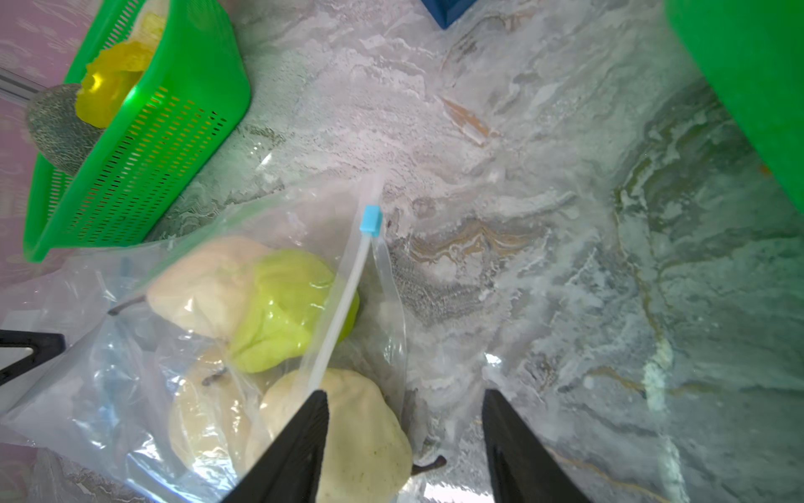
Do I correct left or right to get aligned with the green basket at <185, 105>?
left
quick check: the green fruit at <294, 280> left or right of the tool tip
left
Going 150 mm along the direction the fingers point: short of the green fruit at <294, 280> still?
no
How far must the end effector move forward until its tips are level with the green basket at <185, 105> in mm?
roughly 251 mm
